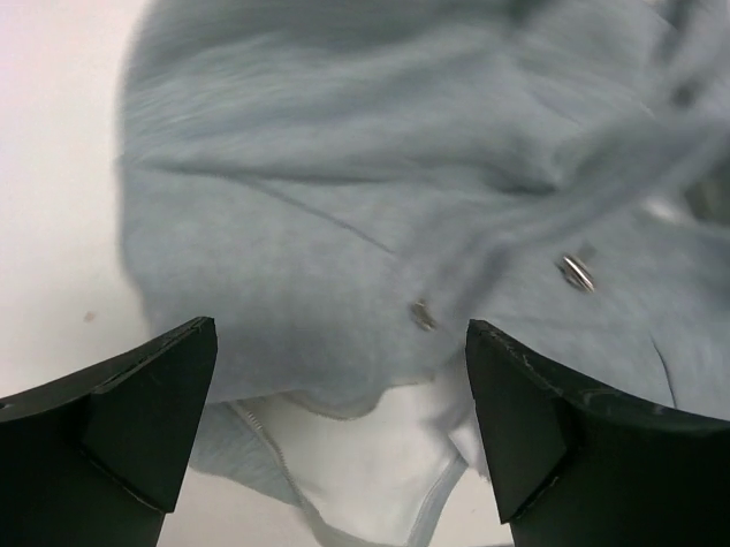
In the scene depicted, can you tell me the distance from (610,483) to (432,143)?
10.78 inches

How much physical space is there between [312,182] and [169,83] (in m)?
0.109

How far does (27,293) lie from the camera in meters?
0.287

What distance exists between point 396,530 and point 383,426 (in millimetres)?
96

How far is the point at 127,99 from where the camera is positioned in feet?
0.930

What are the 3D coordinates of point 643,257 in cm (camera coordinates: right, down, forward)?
(18.2, -1.1, 29.6)

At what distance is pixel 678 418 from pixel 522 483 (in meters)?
0.039

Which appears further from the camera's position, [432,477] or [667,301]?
[432,477]

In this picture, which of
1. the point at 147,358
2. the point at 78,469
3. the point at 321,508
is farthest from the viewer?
the point at 321,508

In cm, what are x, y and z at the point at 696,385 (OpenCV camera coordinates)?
(20.8, 7.0, 28.4)

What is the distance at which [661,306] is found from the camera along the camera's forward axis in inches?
11.42

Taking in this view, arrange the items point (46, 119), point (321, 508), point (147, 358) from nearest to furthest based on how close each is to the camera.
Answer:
1. point (147, 358)
2. point (46, 119)
3. point (321, 508)

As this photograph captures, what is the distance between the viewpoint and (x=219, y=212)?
0.301 meters

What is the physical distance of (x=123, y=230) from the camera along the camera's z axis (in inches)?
11.60

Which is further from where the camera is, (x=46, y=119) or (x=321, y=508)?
(x=321, y=508)

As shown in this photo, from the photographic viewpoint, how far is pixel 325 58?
0.300 metres

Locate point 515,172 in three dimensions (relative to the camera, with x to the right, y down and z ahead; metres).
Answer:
(0.102, -0.069, 0.305)

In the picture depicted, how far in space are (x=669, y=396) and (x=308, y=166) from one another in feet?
0.901

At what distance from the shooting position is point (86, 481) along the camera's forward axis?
0.080 meters

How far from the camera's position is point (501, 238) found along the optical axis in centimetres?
30.3

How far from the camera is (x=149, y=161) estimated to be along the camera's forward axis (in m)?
0.291

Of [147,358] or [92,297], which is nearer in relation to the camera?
[147,358]

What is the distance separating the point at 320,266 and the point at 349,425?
0.135 m
